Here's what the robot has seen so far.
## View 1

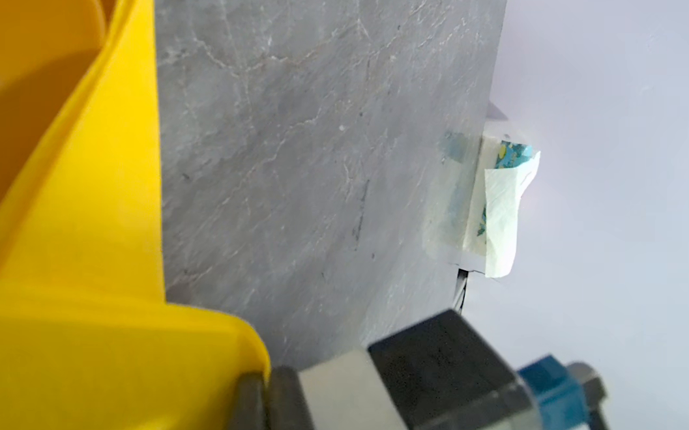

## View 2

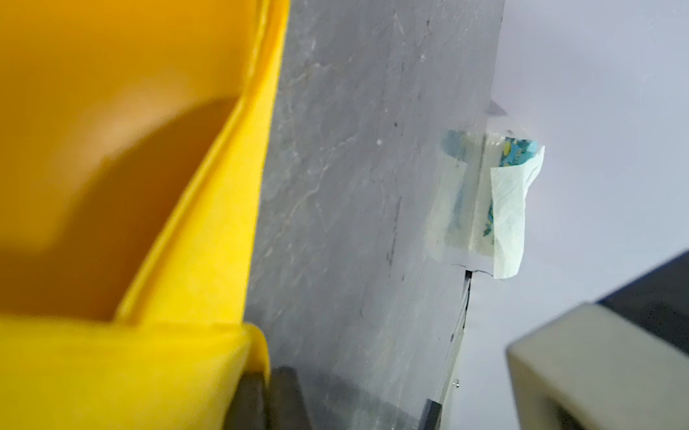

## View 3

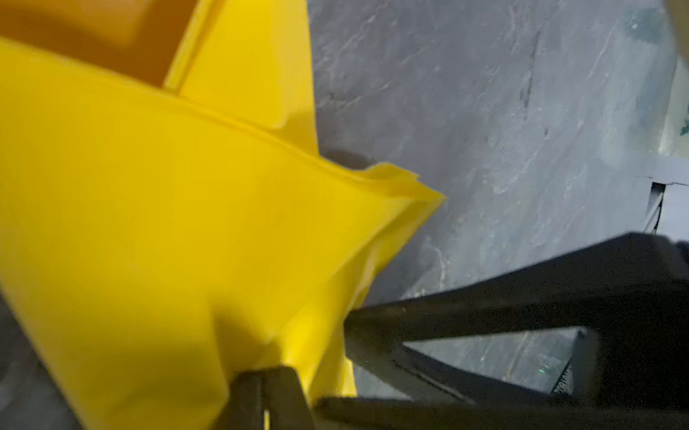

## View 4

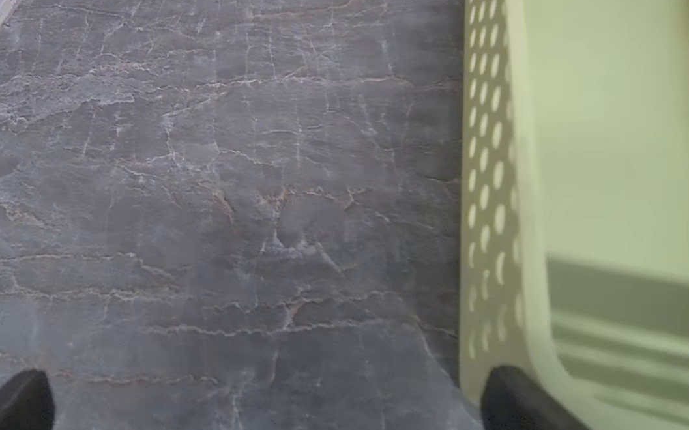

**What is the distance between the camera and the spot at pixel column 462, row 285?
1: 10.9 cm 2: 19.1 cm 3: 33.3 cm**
2: 19.1 cm

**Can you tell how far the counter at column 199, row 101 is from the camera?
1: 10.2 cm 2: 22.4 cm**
2: 22.4 cm

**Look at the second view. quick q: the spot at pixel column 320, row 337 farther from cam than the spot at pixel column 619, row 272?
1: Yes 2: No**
2: No

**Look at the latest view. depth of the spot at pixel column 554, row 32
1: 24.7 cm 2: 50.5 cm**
1: 24.7 cm

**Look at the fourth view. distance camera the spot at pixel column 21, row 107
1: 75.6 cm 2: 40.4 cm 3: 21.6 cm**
3: 21.6 cm

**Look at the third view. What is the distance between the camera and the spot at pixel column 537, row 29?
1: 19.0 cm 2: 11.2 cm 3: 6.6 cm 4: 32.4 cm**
1: 19.0 cm

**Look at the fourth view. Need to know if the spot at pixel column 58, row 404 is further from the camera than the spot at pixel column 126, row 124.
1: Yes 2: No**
2: No

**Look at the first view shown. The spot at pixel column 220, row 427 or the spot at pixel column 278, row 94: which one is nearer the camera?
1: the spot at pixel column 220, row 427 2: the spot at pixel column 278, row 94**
1: the spot at pixel column 220, row 427

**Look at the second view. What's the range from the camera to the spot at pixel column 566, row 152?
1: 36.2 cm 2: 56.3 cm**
2: 56.3 cm

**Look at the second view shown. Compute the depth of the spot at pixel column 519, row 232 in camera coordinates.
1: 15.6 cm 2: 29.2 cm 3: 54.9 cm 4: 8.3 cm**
3: 54.9 cm

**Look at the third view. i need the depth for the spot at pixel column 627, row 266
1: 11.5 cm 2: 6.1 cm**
1: 11.5 cm

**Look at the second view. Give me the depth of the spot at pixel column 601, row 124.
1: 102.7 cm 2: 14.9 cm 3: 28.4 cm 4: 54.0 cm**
4: 54.0 cm

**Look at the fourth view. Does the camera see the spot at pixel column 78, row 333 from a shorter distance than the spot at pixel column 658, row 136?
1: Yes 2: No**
1: Yes

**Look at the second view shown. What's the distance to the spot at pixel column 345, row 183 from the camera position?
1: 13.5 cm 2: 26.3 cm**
1: 13.5 cm

